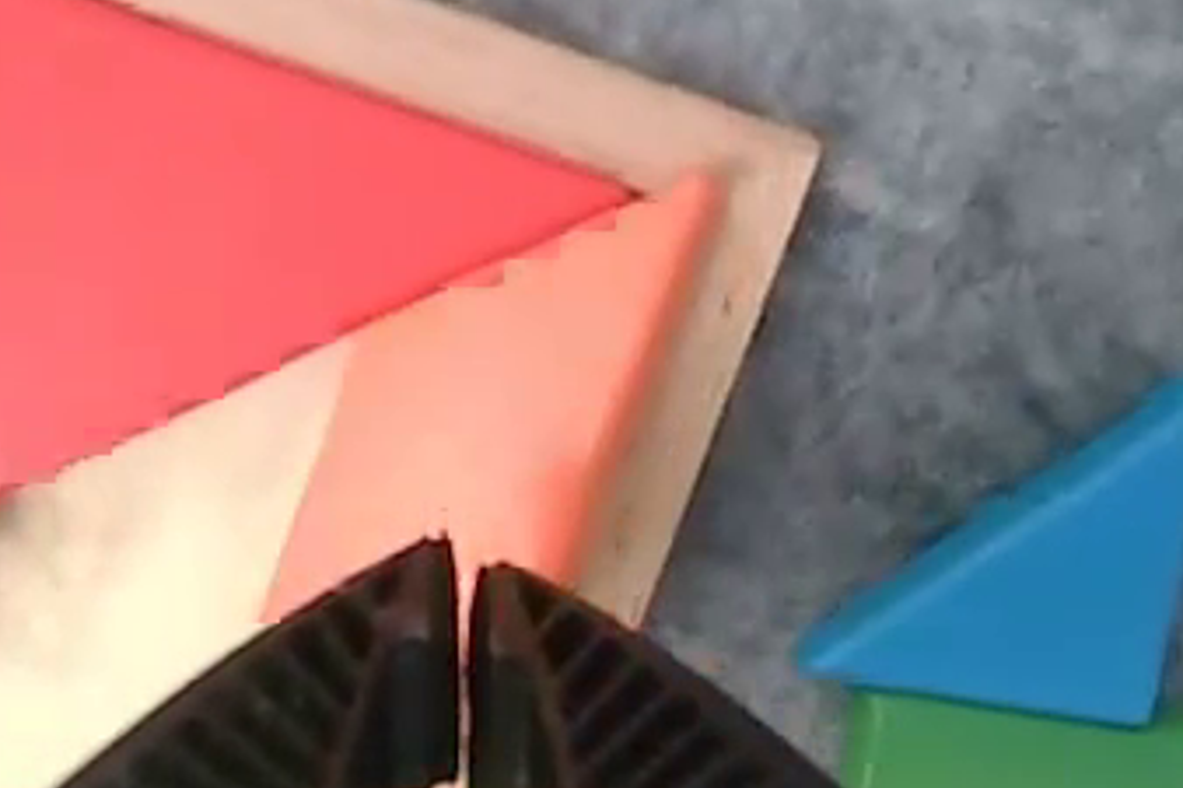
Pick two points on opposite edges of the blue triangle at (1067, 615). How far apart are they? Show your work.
Actual span ≈ 2.5 cm
Edge pixels: (990, 502), (1138, 719)
Apparent span = sqrt((1138 - 990)^2 + (719 - 502)^2) = 263 px
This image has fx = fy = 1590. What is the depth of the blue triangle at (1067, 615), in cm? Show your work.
Distance = focal length * actual span / apparent span = 1590 * 2.5 / 263 = 15.1 cm
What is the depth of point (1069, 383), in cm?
15.6
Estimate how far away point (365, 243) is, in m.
0.142
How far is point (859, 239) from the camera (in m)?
0.153
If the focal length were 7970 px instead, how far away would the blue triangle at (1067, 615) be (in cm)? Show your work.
Distance = focal length * actual span / apparent span = 7970 * 2.5 / 263 = 75.8 cm
